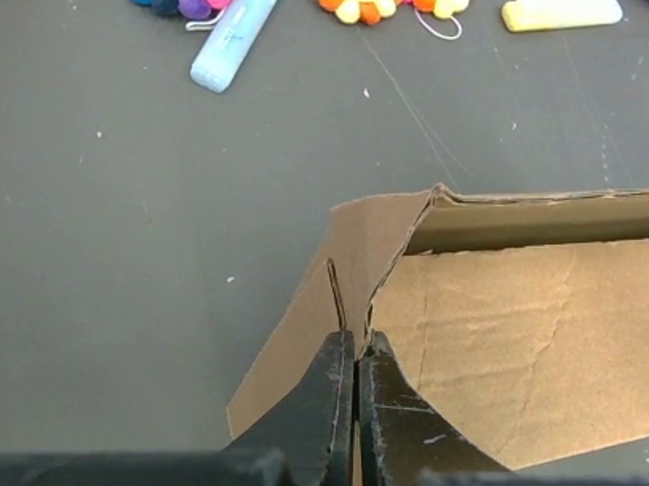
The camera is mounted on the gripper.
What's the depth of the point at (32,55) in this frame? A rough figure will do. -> Approx. 35 cm.
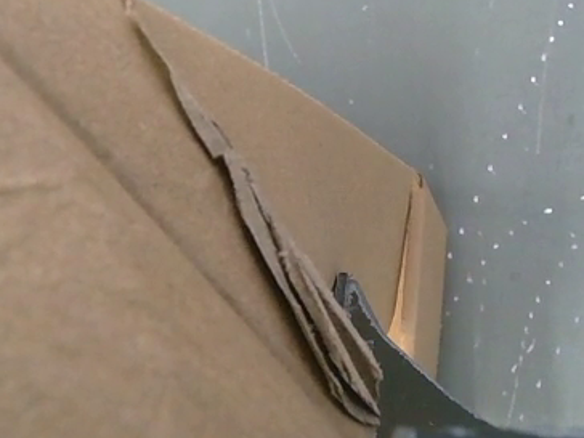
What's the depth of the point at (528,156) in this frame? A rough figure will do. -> Approx. 27 cm.
